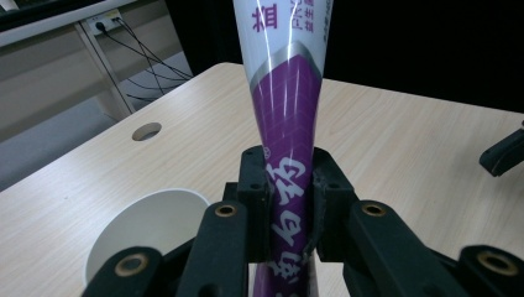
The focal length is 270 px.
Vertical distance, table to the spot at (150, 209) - 88 millimetres
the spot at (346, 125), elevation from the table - 0 millimetres
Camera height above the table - 220 millimetres
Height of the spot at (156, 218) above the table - 80 millimetres
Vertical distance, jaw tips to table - 142 millimetres
